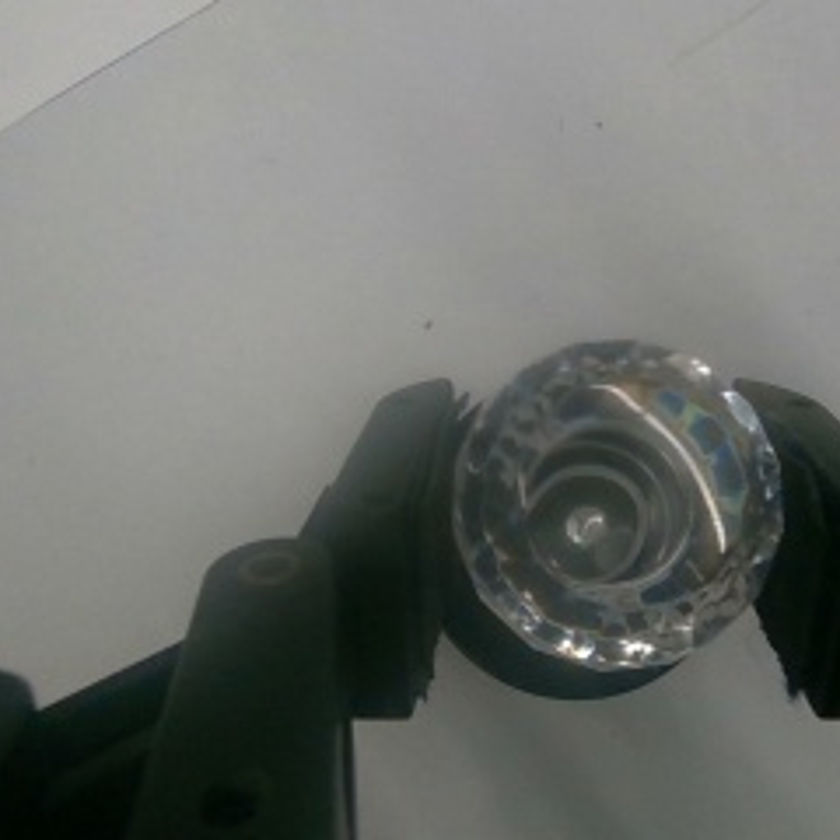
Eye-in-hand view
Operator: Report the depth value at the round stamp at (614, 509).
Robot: approximately 3.6 inches
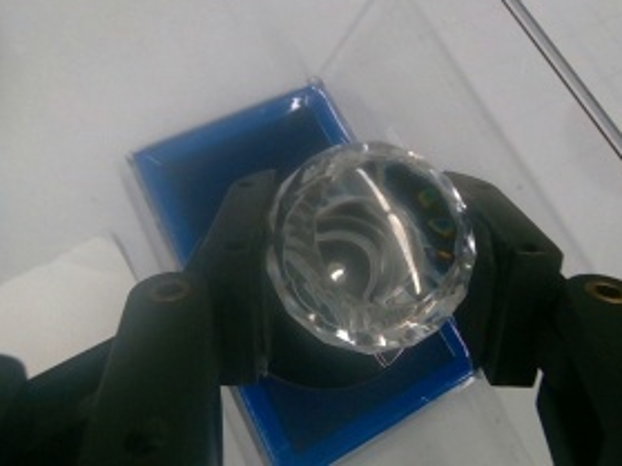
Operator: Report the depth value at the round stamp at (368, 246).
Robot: approximately 3.6 inches
